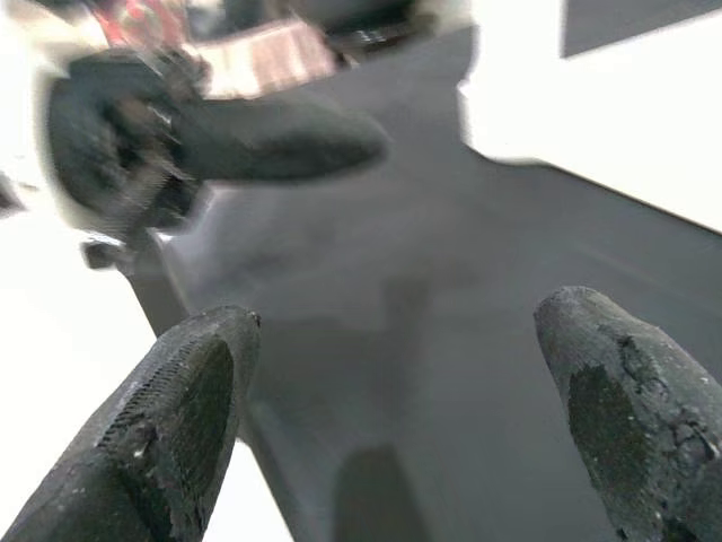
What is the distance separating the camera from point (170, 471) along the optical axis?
64 millimetres

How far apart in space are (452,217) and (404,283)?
2.40 inches

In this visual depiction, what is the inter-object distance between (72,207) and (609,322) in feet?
0.519

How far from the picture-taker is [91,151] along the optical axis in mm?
145

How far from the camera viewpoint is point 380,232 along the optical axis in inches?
10.23

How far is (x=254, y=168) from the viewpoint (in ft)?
0.496

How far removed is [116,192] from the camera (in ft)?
0.504

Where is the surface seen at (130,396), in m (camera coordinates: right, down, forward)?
(-0.033, 0.019, 0.066)

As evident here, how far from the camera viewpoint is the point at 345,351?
196 mm

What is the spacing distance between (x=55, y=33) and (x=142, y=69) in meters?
0.027

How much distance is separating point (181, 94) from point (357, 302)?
0.383ft

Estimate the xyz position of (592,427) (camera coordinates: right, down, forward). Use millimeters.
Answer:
(40, 28, 78)

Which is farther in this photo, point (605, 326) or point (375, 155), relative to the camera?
point (375, 155)

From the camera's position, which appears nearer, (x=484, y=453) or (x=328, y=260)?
(x=484, y=453)

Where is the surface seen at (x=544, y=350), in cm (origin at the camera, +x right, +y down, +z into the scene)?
(4.0, 1.8, 9.9)

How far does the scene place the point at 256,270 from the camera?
0.819ft

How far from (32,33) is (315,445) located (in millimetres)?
156

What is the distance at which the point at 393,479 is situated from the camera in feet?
0.494

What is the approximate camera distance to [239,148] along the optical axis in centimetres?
14.7

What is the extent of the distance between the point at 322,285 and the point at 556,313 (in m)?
0.152

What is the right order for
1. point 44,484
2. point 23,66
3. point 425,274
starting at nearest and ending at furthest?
1. point 44,484
2. point 23,66
3. point 425,274

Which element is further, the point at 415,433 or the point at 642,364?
the point at 415,433

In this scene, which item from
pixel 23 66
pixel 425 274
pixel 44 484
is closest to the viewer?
pixel 44 484
